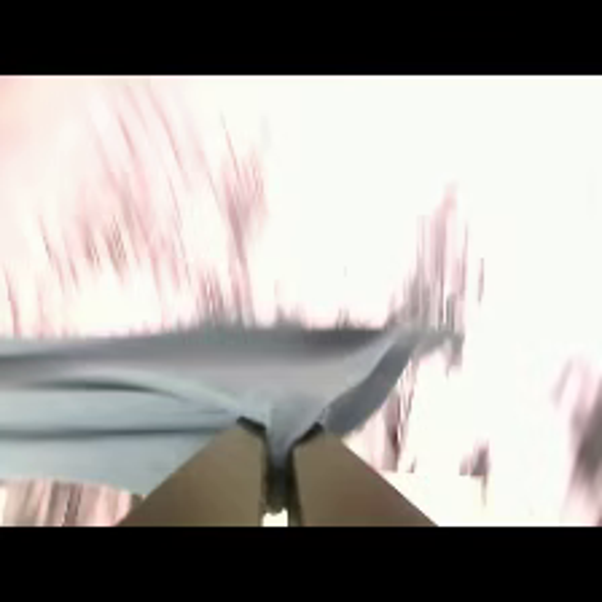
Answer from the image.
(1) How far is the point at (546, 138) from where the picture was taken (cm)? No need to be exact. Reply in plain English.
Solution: The z-distance from the camera to the point at (546, 138) is 42cm.
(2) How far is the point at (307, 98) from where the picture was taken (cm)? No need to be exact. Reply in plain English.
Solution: The z-distance from the camera to the point at (307, 98) is 52cm.
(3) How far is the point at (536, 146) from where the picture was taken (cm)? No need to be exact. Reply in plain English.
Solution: The z-distance from the camera to the point at (536, 146) is 43cm.
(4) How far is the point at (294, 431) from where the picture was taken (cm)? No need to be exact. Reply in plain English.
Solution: The z-distance from the camera to the point at (294, 431) is 17cm.
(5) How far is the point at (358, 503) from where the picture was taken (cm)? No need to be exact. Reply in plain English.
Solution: The z-distance from the camera to the point at (358, 503) is 13cm.
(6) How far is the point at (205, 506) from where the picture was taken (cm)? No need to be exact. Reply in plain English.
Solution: The z-distance from the camera to the point at (205, 506) is 13cm.
